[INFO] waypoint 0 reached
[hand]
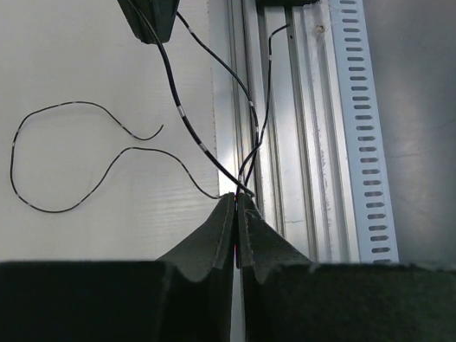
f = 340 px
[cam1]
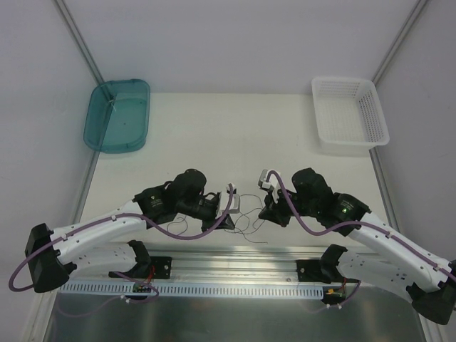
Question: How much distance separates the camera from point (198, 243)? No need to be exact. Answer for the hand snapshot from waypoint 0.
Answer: It's 4 inches away.

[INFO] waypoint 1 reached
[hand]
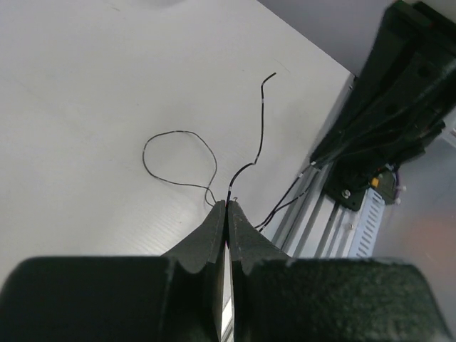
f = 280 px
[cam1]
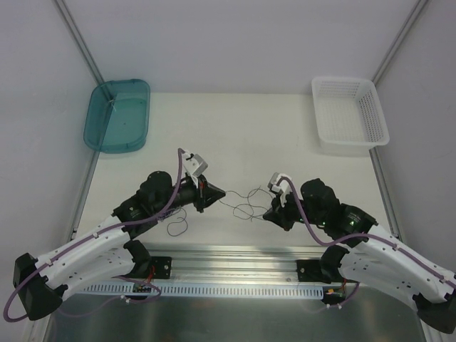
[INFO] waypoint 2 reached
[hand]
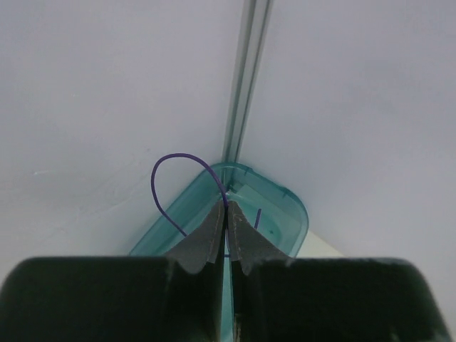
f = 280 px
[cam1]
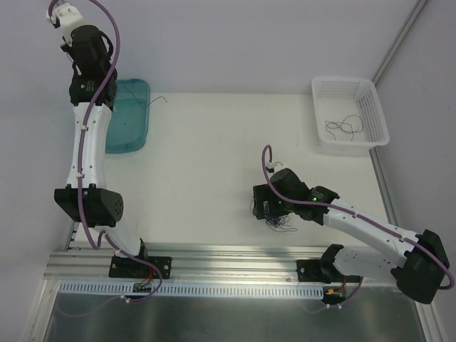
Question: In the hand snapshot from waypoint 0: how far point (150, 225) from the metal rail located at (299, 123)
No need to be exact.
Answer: ~7 inches

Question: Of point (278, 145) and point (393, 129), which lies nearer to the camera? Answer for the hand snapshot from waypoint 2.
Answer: Point (393, 129) is closer.

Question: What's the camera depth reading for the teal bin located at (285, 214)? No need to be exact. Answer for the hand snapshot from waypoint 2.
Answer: That's 25 inches.

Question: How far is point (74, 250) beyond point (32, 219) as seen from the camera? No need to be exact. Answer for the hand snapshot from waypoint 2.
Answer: It's 4 inches farther away.

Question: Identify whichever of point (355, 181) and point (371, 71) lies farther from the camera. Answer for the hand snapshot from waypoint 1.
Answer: Point (355, 181) is more distant.

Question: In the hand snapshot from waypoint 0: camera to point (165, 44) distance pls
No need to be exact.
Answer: I'd estimate 13 inches.

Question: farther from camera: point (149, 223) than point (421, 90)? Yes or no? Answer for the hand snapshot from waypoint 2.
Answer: yes

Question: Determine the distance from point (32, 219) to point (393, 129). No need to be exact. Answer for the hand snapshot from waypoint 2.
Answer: ~18 inches

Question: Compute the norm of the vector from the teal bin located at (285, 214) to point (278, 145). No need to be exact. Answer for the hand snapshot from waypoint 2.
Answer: Approximately 7 inches.

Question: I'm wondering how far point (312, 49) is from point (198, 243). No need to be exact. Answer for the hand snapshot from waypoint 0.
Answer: About 12 inches.

